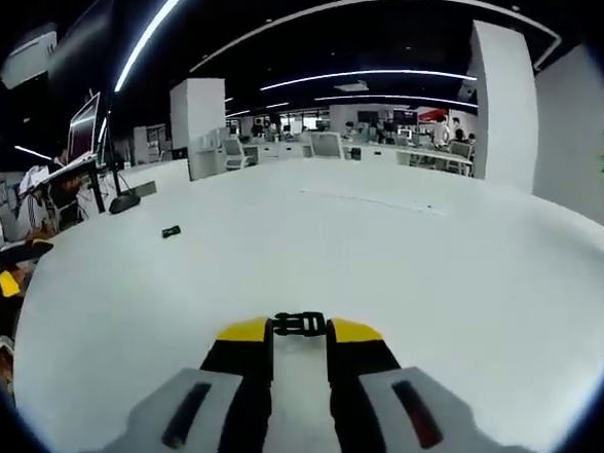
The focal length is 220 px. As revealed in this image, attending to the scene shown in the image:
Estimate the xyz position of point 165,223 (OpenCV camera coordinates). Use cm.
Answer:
(-24.9, -0.6, 34.3)

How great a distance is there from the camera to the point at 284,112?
5071 millimetres

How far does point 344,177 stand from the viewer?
2.130 ft

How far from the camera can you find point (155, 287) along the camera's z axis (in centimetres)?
17.6

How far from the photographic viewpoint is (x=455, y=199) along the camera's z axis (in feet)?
1.530

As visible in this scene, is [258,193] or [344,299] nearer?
[344,299]

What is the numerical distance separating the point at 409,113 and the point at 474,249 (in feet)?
17.656

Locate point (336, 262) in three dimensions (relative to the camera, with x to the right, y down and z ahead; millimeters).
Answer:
(36, 38, 226)

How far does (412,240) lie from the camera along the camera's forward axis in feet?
0.883

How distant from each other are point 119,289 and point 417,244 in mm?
362

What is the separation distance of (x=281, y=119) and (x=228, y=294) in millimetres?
5713

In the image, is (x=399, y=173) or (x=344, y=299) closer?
(x=344, y=299)

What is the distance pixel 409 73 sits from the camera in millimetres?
3340

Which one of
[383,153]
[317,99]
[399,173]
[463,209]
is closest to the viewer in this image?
[463,209]

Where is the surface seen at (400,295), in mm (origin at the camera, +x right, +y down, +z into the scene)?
(86, 60, 171)

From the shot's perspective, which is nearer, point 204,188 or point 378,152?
point 204,188

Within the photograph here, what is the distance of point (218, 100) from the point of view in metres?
4.271

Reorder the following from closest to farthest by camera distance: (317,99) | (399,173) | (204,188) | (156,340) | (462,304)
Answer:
(156,340)
(462,304)
(204,188)
(399,173)
(317,99)

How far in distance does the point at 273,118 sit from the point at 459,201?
551.6 centimetres

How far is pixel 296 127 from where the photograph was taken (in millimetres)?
5173

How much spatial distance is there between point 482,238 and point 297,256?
29.8 centimetres

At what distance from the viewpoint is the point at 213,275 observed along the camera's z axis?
20.2 centimetres

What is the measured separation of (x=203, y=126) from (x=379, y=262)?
5127mm
